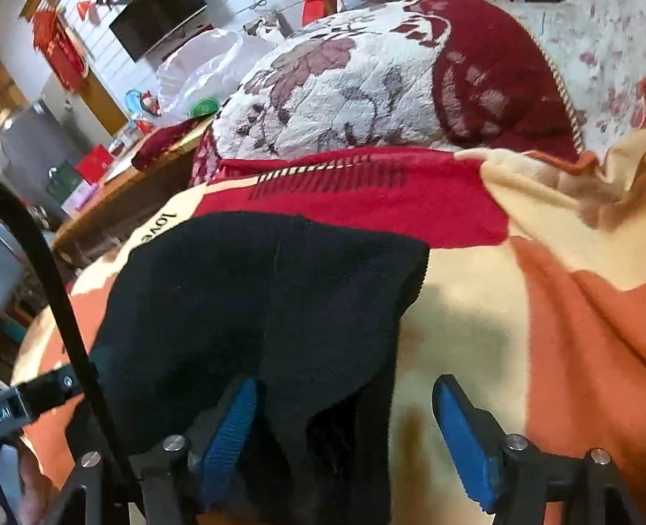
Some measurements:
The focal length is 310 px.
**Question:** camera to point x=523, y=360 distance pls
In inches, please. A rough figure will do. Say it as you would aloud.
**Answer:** five inches

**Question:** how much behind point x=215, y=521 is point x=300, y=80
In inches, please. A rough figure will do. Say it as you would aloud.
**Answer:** nine inches

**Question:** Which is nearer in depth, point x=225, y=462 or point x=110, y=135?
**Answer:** point x=225, y=462

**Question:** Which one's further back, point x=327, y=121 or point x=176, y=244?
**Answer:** point x=327, y=121

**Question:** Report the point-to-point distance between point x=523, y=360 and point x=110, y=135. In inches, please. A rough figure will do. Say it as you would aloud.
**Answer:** one hundred twenty-seven inches

